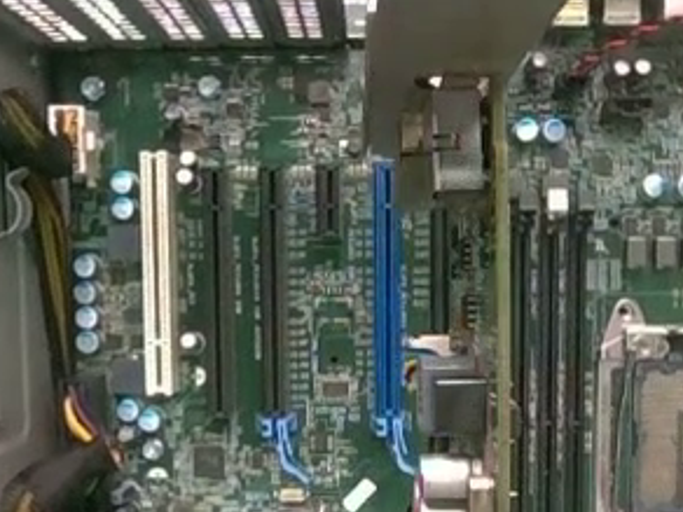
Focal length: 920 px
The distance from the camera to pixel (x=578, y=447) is 33.3 centimetres.
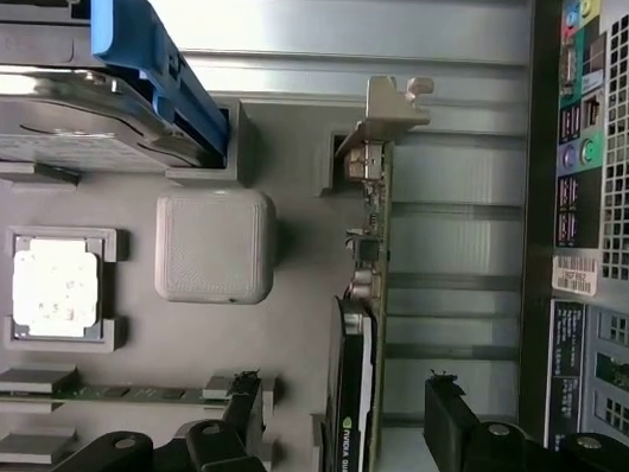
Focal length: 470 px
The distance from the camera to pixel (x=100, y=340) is 24.3 centimetres.
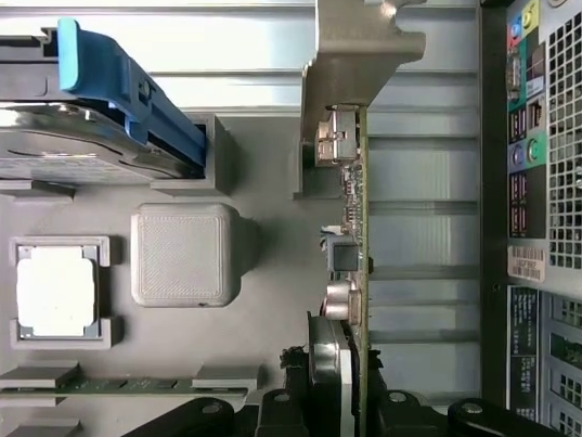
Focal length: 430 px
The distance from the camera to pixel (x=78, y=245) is 24.7 centimetres.
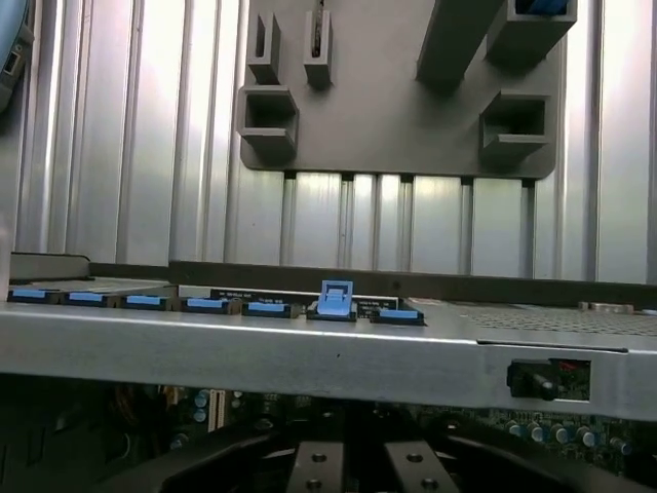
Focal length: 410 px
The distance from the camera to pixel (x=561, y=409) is 9.9 centimetres.
